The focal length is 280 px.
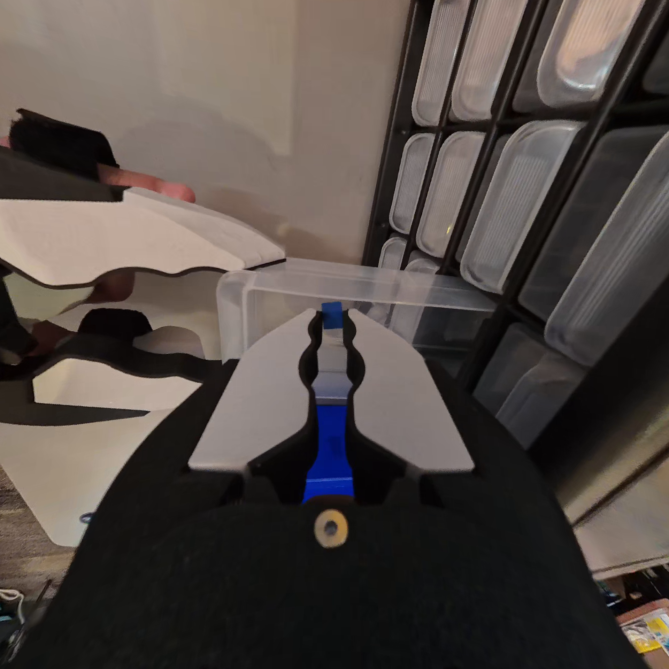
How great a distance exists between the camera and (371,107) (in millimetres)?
195

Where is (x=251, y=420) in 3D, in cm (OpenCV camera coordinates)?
(-2.2, 2.2, 7.3)

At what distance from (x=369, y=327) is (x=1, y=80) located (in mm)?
251

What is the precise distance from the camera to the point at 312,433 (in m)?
0.072

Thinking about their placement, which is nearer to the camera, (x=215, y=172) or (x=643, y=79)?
(x=643, y=79)

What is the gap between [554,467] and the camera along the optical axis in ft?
0.254

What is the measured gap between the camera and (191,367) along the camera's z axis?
0.132 metres

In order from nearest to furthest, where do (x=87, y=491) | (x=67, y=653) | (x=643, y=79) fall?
(x=67, y=653) → (x=643, y=79) → (x=87, y=491)

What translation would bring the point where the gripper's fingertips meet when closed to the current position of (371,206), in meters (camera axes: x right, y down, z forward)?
(0.032, -0.095, 0.087)

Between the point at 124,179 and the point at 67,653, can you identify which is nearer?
the point at 67,653

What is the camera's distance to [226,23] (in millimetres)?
162

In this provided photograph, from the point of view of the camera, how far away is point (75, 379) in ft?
0.372

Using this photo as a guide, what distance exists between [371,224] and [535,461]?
19.1 centimetres

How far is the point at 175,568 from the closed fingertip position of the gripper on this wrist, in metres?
0.112

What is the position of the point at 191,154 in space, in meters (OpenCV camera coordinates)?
(-0.098, -0.123, 0.192)

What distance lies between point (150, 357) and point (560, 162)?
17.3cm

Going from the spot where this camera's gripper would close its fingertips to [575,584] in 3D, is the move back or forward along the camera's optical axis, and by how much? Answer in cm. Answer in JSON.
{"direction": "back", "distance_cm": 9.7}

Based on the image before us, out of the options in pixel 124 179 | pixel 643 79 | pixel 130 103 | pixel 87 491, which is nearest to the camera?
pixel 643 79

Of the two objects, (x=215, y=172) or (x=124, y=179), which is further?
(x=215, y=172)

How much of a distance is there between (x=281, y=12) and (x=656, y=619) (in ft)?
9.843

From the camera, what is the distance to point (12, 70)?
0.158 meters

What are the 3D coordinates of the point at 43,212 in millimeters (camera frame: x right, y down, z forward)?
(-86, -36, 83)

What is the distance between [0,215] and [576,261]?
16.7 centimetres

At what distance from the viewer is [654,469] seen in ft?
0.229

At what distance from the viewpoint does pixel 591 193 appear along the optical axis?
79 millimetres

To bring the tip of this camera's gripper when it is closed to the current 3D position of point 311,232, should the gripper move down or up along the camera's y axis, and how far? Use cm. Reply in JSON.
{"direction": "up", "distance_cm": 7.5}

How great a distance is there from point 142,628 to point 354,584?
0.030 metres
